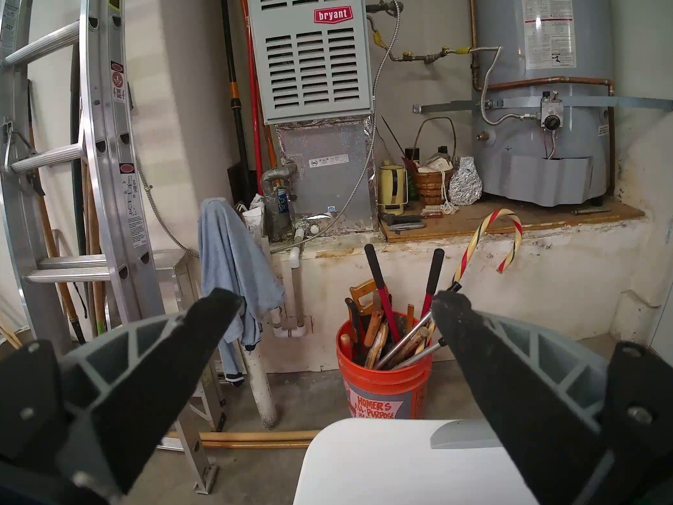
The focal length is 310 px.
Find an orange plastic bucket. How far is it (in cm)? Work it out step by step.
Position in the image: (378, 392)
Edge pixels: (338, 366), (426, 383)
Apparent size = √((426 − 338)² + (383 − 366)²) = 90 px
Real size ≈ 27.1 cm
Depth = focal length × real size / apparent size = 310 × 27.1 / 90 = 93.3 cm
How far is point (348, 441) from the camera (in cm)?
27.7
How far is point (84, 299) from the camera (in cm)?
116.2
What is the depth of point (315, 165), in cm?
120.8
